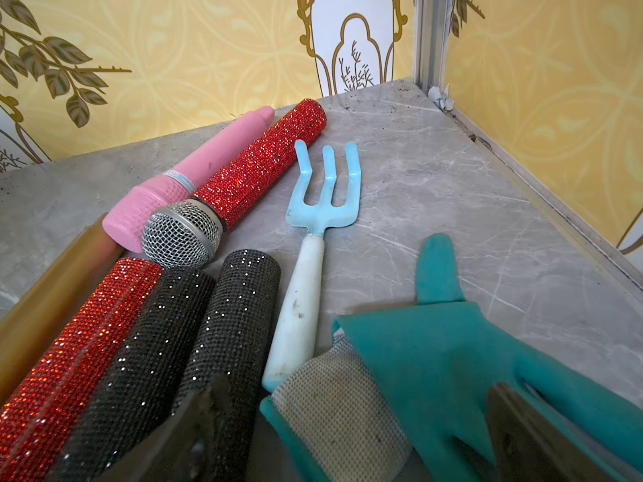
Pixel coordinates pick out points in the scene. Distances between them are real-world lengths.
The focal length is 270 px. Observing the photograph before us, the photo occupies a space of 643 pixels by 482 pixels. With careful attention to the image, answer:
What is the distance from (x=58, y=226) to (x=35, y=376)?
0.23 metres

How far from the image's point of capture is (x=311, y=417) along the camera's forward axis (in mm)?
133

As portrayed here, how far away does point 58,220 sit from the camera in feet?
1.13

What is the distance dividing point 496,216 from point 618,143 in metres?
0.12

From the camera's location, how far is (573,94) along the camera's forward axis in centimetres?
23.5

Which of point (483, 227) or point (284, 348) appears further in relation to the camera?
point (483, 227)

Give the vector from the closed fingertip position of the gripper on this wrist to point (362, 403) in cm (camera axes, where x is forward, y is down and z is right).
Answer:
(3.8, 2.4, 1.0)

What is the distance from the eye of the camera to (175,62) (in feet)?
1.37

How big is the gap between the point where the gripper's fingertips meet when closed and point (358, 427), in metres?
0.05

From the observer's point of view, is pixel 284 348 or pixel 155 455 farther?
pixel 284 348

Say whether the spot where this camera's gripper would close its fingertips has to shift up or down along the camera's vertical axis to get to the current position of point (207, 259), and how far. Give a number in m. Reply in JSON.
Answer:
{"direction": "up", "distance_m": 0.037}

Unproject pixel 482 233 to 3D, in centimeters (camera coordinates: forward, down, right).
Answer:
(21.5, -0.6, 13.7)

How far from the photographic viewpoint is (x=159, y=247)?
0.22m

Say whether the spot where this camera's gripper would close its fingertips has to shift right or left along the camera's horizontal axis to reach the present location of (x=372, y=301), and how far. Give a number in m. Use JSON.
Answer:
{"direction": "right", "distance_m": 0.027}

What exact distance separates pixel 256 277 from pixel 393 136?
0.808 ft

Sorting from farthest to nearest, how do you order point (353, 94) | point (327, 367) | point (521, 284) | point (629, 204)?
1. point (353, 94)
2. point (629, 204)
3. point (521, 284)
4. point (327, 367)

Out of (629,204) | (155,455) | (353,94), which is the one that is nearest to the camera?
(155,455)

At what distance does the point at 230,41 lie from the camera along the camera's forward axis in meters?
0.41

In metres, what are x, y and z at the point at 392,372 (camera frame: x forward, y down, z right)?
(0.134, 0.062, 0.037)

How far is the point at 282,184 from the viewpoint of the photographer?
0.993 ft

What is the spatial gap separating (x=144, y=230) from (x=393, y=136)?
10.92 inches

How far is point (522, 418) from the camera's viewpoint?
72mm

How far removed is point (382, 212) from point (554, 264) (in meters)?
0.14

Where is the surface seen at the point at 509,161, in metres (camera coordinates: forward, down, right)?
(0.297, -0.087, 0.222)

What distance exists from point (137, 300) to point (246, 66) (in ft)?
1.19

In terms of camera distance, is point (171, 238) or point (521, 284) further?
point (171, 238)

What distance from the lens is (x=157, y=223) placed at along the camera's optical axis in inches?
8.66
